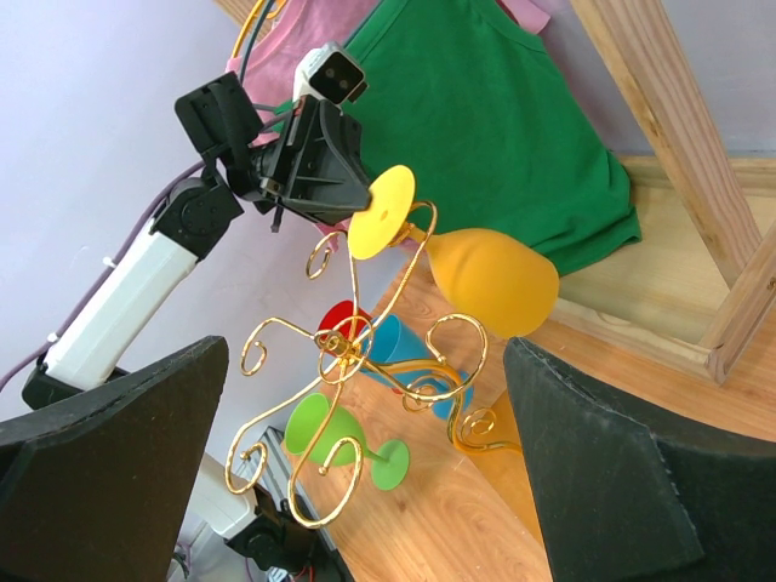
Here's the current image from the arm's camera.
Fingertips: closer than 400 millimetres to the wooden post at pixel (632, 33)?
Yes.

